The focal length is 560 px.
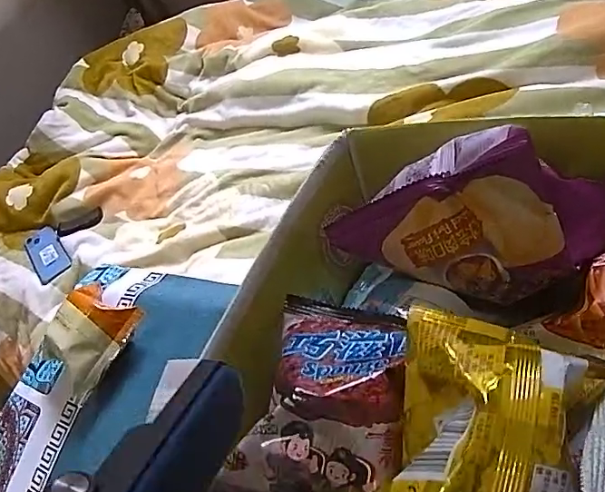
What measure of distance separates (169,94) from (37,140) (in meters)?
0.330

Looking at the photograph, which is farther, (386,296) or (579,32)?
(579,32)

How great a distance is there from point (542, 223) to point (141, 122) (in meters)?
1.115

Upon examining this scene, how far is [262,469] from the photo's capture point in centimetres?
19.5

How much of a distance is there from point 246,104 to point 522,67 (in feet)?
1.742

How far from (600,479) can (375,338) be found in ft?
0.357

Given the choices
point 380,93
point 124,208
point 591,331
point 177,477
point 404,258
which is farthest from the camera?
point 124,208

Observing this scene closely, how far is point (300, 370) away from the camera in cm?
21.2

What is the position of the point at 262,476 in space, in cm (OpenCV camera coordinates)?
(-1.9, 8.4, 19.5)

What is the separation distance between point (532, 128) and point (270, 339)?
172 millimetres

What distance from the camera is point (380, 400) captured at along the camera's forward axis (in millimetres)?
193

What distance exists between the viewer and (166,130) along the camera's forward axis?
3.847 ft

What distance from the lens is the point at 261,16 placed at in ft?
4.149

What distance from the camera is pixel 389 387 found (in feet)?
0.646

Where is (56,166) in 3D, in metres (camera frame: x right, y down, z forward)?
(-0.544, -0.155, 1.119)

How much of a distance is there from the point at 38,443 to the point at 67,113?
35.67 inches

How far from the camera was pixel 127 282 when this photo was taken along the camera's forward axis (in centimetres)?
55.7

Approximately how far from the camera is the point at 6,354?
95.3 cm

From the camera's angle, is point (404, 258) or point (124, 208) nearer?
point (404, 258)

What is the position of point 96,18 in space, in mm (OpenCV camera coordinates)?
(-678, -661, 1544)

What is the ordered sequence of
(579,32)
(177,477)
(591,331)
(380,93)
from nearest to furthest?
1. (177,477)
2. (591,331)
3. (579,32)
4. (380,93)

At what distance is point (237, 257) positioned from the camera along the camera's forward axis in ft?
2.538

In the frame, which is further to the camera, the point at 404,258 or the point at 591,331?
the point at 404,258
